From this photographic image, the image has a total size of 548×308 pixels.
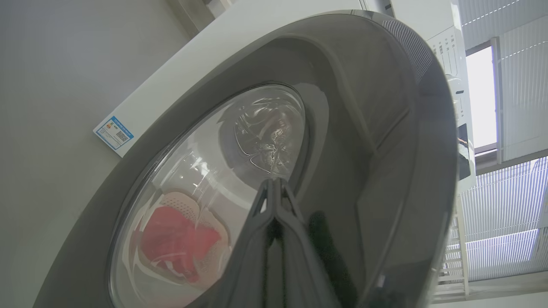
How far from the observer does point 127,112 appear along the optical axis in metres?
0.501

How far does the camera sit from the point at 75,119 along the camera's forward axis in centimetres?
54.1

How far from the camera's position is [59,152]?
1.591ft

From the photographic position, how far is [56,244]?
41.6cm

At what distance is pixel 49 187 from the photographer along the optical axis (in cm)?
44.4

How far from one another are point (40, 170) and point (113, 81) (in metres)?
0.345

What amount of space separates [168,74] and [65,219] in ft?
1.319

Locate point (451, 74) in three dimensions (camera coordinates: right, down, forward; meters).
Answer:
(0.303, -0.125, 0.343)

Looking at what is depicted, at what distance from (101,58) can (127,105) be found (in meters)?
0.331

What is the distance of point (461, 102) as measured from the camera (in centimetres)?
37.1

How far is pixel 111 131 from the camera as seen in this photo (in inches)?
21.70

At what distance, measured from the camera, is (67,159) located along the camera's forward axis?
49.3 cm

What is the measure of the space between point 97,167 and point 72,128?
0.392ft

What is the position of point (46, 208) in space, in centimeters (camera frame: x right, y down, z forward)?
(-49.4, 13.2, 42.4)

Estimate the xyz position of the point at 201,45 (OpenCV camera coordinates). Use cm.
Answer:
(-13.2, -18.6, 37.6)

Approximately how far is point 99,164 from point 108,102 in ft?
0.674

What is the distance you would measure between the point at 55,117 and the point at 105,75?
8.47 inches

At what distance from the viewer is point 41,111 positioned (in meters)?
0.481
